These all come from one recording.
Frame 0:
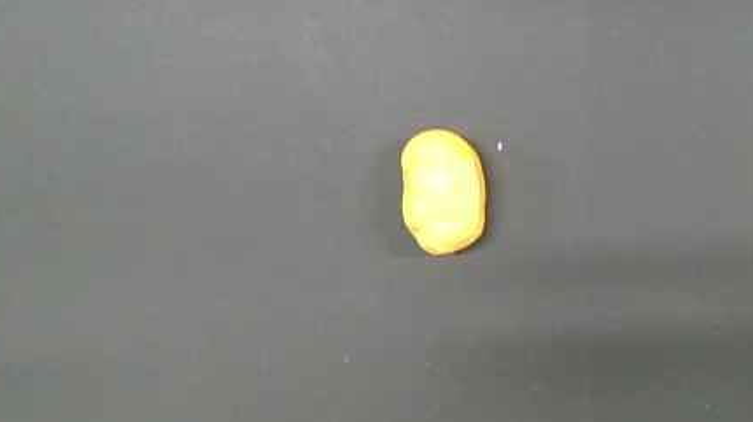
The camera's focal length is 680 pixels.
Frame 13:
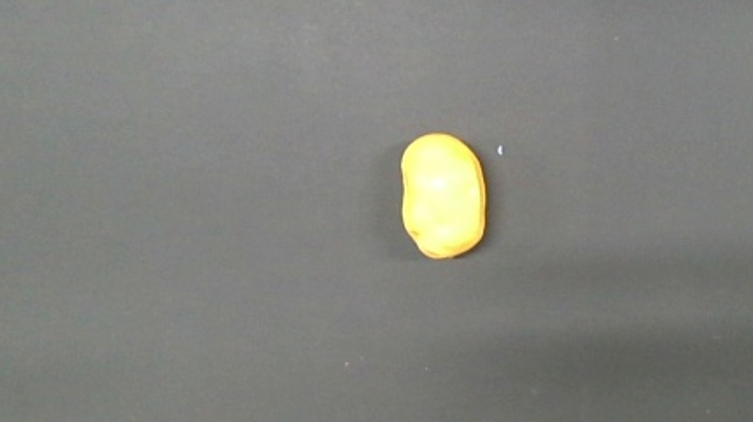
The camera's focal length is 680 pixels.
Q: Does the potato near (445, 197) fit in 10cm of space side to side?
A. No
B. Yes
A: B.
